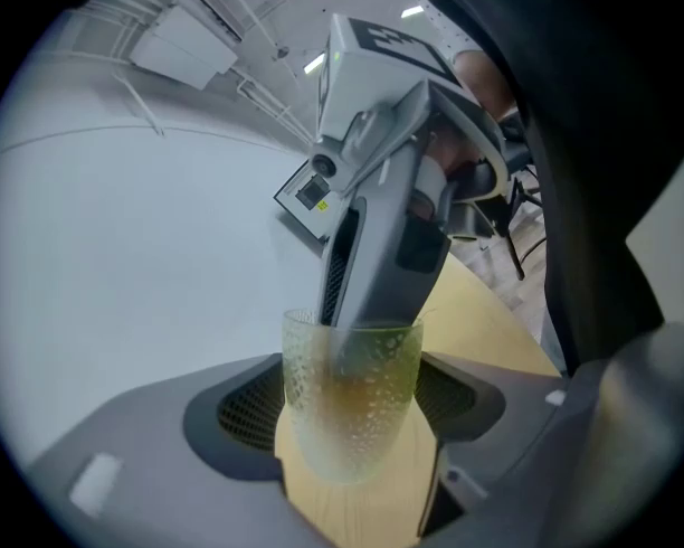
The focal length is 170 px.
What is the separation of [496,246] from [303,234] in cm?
157.6

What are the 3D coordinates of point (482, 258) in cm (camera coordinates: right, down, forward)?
(113.0, -11.9, 111.3)

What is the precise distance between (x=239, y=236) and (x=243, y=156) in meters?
1.126

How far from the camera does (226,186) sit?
83.4cm

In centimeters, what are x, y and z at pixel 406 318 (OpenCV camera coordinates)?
(3.1, 2.2, 7.8)

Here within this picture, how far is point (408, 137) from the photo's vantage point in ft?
0.195

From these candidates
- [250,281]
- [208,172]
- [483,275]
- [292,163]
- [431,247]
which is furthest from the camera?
[292,163]

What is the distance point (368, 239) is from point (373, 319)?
0.038 metres

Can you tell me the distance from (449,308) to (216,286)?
26.51 inches

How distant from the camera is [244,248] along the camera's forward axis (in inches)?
27.78

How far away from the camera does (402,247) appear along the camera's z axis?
0.227ft

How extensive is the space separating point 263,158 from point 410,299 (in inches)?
88.34

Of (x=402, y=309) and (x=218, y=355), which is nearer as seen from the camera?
(x=402, y=309)

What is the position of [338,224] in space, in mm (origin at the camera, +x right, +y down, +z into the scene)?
(-3, -38, 124)

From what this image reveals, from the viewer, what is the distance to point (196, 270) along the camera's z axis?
1.546 ft

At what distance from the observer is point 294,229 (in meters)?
1.207

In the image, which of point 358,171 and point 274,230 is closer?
point 358,171

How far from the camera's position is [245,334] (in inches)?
19.52

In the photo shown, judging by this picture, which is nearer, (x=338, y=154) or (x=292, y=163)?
(x=338, y=154)

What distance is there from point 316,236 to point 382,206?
42.78 inches

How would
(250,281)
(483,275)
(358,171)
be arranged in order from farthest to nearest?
(483,275)
(250,281)
(358,171)

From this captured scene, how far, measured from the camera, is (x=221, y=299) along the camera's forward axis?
0.498 metres

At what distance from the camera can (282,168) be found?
6.311 feet
